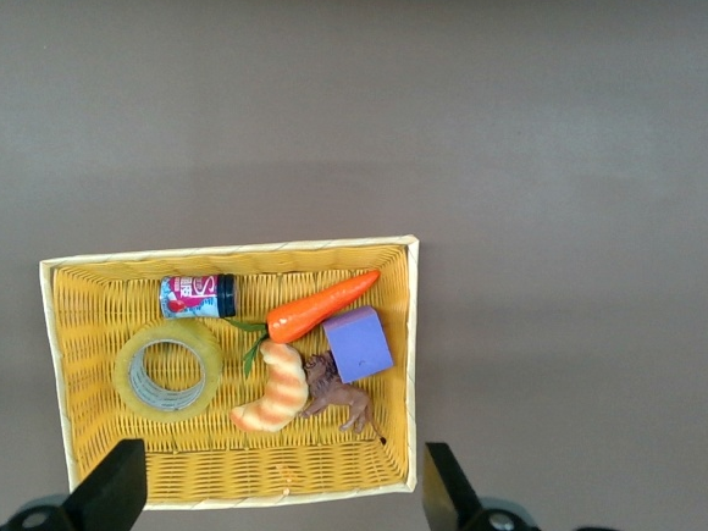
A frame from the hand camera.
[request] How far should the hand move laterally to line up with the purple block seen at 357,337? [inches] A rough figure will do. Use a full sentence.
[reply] Relative to the jaws, the side-to-side position of the purple block seen at 357,337 is 2 inches to the right.
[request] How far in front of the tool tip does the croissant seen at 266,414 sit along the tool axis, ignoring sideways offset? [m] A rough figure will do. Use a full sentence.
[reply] Only counting the approach direction, the croissant seen at 266,414 is forward of the fingertip plane by 0.37 meters.
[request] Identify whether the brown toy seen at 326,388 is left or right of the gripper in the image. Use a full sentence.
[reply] To line up with the brown toy seen at 326,388, the gripper must shift right.
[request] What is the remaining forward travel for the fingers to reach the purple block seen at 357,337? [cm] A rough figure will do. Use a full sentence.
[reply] Depth-wise, along the approach, the purple block seen at 357,337 lies in front of the fingers by 35 centimeters.
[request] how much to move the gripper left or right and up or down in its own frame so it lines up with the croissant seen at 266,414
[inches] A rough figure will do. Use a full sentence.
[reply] In gripper coordinates, pointing the fingers straight at the croissant seen at 266,414 calls for a shift of 2 inches to the left and 5 inches down.
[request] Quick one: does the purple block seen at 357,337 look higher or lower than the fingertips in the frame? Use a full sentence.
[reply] In the frame, the purple block seen at 357,337 appears higher than the fingertips.
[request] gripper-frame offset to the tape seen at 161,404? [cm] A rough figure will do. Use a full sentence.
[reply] In the end effector's own frame, reaching the tape seen at 161,404 takes a move of 16 centimeters to the left, 12 centimeters down and 35 centimeters forward.
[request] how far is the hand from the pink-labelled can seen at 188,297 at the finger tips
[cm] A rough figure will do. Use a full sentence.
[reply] From the fingertips, the distance to the pink-labelled can seen at 188,297 comes to 36 centimeters.
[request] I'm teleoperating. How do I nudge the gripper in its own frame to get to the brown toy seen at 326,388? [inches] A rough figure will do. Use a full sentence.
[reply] In gripper coordinates, the offset from the fingertips to the brown toy seen at 326,388 is 1 inch to the right, 4 inches down and 15 inches forward.
